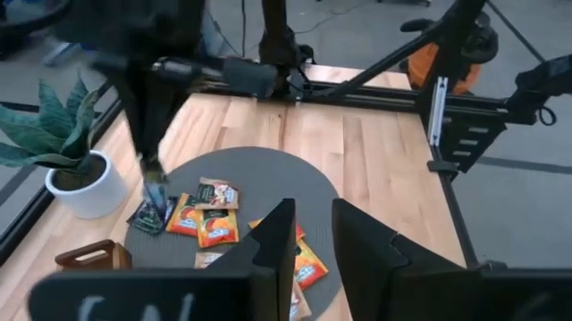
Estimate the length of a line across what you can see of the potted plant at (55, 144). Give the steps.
Actual size: about 20.2 cm
Edges: (40, 80), (71, 209)
Size in the image = sqrt((71 - 40)^2 + (209 - 80)^2) = 133 px
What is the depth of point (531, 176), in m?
1.673
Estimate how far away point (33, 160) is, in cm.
34.3
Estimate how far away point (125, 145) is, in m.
0.607
